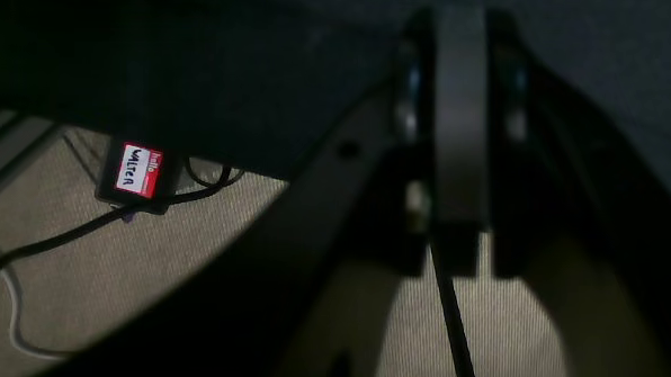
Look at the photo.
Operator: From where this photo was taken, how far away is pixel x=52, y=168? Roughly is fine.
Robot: About 99 centimetres from the camera.
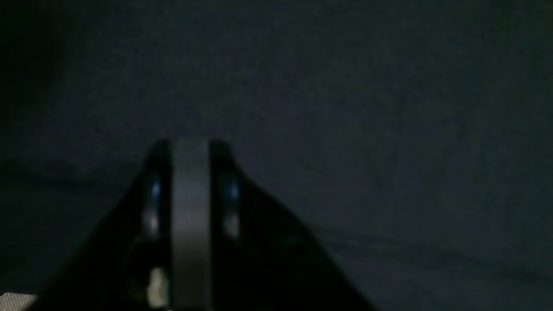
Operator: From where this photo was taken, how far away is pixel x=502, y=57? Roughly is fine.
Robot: About 26 centimetres from the camera.
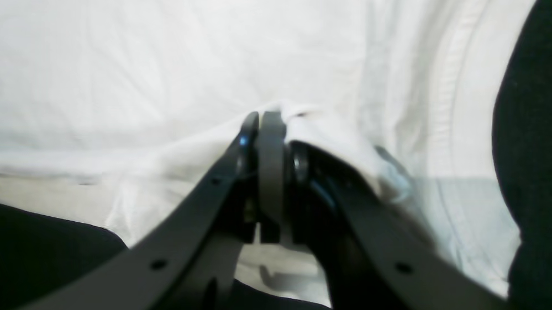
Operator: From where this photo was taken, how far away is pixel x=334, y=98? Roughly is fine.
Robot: About 19 centimetres from the camera.
